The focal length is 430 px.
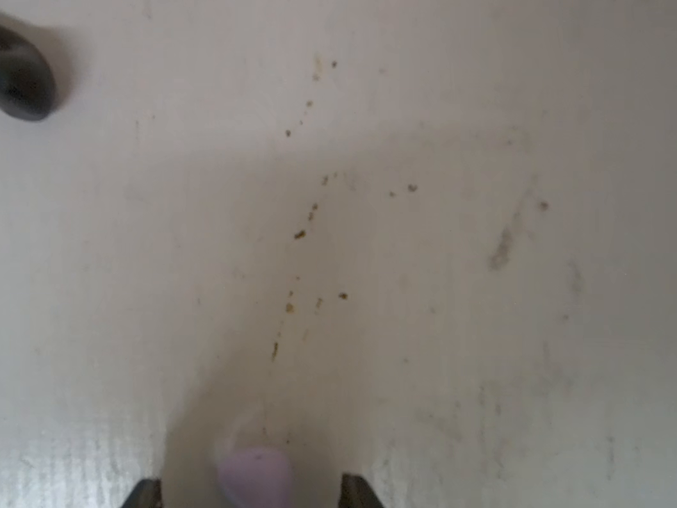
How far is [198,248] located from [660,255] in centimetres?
10.6

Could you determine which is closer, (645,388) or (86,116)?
(86,116)

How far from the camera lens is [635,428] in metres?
0.117

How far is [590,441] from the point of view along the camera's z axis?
115mm

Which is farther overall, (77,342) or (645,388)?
(645,388)

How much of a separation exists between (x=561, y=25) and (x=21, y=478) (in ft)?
0.510

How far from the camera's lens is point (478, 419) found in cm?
11.0

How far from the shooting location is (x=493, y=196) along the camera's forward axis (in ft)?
0.351

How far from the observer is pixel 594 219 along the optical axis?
0.112 meters

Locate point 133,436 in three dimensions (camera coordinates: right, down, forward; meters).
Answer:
(-0.047, 0.040, 0.092)

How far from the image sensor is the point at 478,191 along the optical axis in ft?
0.349

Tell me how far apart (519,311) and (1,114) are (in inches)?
4.84

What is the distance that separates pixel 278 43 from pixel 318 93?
1.3cm

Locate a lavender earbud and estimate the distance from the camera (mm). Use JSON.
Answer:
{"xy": [259, 503], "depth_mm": 92}

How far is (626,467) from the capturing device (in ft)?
0.385

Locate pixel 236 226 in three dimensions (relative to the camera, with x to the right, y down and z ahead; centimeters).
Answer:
(-2.3, -0.6, 9.4)

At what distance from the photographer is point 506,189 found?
108 millimetres
